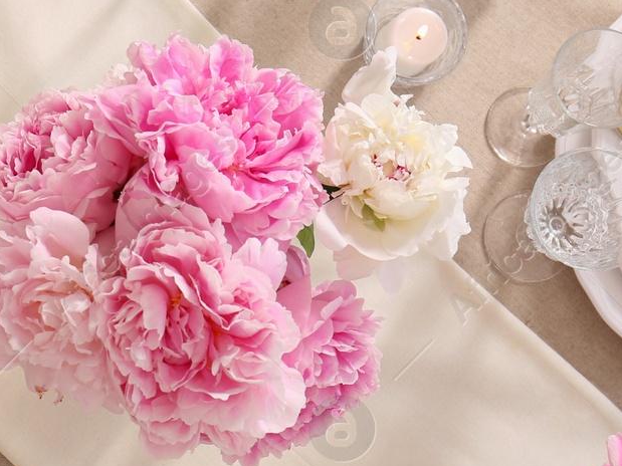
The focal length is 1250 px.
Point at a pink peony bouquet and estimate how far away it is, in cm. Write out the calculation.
Location: (174, 255)
Opposite edges: (81, 91), (283, 448)
Apparent size = √((283 − 81)² + (448 − 91)²) = 410 px
Real size ≈ 18.3 cm
Distance = focal length × real size ÷ apparent size = 1250 × 18.3 ÷ 410 = 55.8 cm
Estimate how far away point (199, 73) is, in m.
0.571
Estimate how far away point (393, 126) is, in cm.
61.0
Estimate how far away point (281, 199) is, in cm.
56.1
